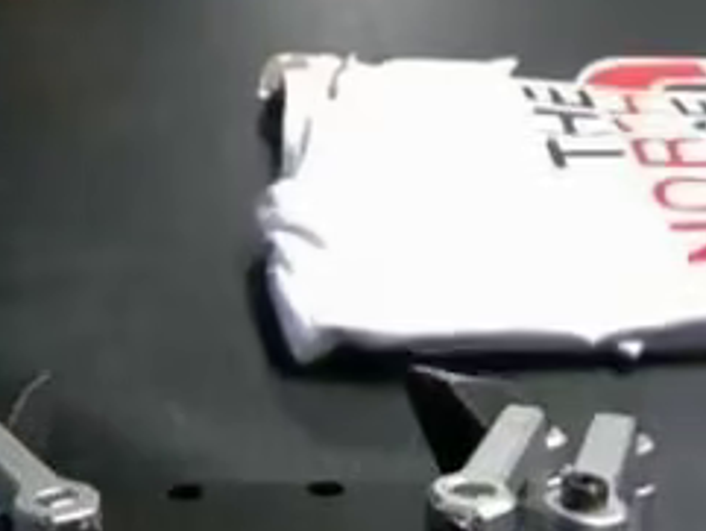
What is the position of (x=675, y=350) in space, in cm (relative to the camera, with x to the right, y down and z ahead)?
(12.0, 3.1, 39.5)

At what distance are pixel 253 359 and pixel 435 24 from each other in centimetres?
33.9

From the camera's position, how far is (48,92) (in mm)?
564

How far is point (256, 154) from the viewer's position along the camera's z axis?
0.511m

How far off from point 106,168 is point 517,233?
214 mm

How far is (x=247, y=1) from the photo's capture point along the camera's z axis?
679 mm

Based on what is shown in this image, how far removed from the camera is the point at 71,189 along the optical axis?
0.480 meters

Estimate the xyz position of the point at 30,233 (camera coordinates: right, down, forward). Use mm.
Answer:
(-155, -15, 447)

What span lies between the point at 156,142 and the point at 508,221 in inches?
7.89

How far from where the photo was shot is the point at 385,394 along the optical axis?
1.225 ft

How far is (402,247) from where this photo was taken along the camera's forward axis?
1.345ft

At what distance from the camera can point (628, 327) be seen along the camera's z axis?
38.2cm

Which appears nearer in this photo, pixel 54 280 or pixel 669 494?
pixel 669 494

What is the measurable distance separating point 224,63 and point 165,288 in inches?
9.03

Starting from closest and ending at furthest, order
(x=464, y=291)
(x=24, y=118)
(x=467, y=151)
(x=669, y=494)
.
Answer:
(x=669, y=494) < (x=464, y=291) < (x=467, y=151) < (x=24, y=118)

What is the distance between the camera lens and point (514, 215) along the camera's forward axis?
1.417 ft

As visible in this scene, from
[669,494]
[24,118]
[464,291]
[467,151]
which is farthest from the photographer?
[24,118]

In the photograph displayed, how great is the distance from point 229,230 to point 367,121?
0.089m

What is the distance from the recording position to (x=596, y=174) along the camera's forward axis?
0.459m

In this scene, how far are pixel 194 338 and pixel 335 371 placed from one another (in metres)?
0.059

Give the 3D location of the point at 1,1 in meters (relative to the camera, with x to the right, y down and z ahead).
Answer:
(-0.264, -0.198, 0.681)

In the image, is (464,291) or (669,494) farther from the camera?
(464,291)
